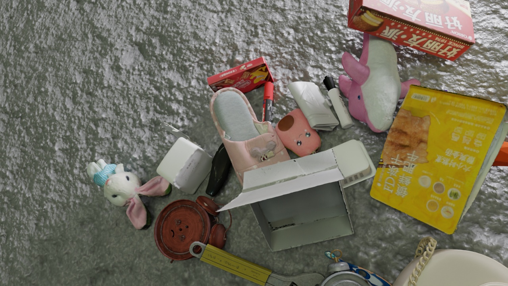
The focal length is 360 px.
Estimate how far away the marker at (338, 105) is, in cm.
77.4
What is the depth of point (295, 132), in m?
0.732
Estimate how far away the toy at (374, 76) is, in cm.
74.2
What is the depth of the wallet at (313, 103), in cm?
75.5
